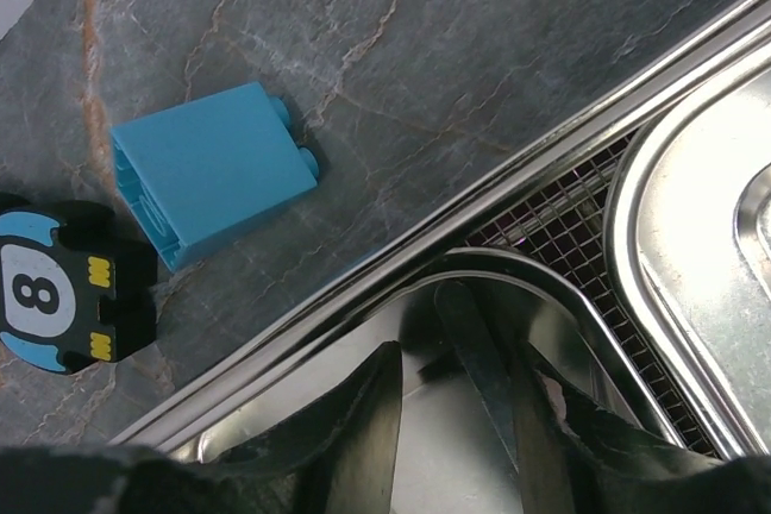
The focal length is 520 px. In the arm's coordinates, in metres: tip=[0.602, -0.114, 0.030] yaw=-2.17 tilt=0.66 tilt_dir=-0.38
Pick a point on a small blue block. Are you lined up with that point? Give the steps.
Small blue block: at (213, 165)
Going straight down, the gripper lands at: (458, 344)
Gap right in the picture ≈ -0.058 m
Gap up in the picture ≈ 0.053 m
Picture right, in the arm's axes = (cos(yaw), sin(yaw)) = (cos(-2.17), sin(-2.17)) = (-0.564, -0.826)
Picture up, in the arm's axes = (-sin(yaw), cos(yaw)) = (0.826, -0.564)
Move = gap right * picture right + gap up * picture up = -0.058 * (-0.564, -0.826) + 0.053 * (0.826, -0.564) = (0.076, 0.018) m
New position = tip + move = (0.602, -0.114) + (0.076, 0.018) = (0.678, -0.096) m
Length of the move = sqrt(0.076^2 + 0.018^2) = 0.078 m
Lined up (within 0.02 m)? 0.078 >= 0.02, so no
